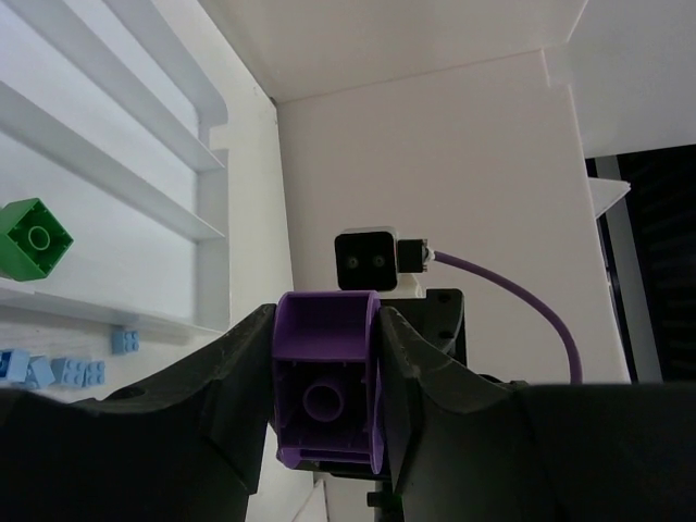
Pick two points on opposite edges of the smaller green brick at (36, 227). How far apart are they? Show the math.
Physical size ≈ 4.3 cm
Edge pixels: (36, 198), (36, 278)
Apparent size = 278 - 198 = 80 px
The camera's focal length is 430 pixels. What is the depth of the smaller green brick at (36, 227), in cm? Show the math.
Distance from the camera = focal length · physical size / apparent size = 430 · 4.3 / 80 = 23.1 cm
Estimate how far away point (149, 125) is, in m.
0.376
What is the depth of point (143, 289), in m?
0.344
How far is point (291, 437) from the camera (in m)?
0.140
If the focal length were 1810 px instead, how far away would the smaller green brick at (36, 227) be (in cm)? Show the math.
Distance from the camera = focal length · physical size / apparent size = 1810 · 4.3 / 80 = 97.3 cm
